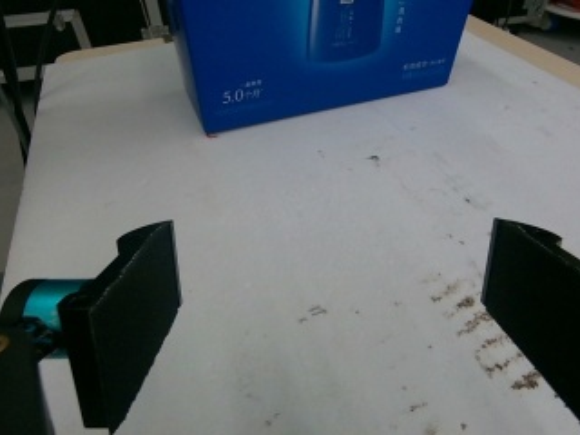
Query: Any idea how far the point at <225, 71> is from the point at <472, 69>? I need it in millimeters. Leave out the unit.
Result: 277
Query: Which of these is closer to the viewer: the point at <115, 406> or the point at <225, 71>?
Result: point at <115, 406>
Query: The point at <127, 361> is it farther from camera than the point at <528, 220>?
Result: no
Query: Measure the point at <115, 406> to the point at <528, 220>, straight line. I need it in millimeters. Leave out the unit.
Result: 268
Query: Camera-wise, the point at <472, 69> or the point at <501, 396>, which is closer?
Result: point at <501, 396>
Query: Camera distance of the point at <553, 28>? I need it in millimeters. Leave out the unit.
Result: 2445
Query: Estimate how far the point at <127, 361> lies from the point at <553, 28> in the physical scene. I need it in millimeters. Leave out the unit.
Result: 3147
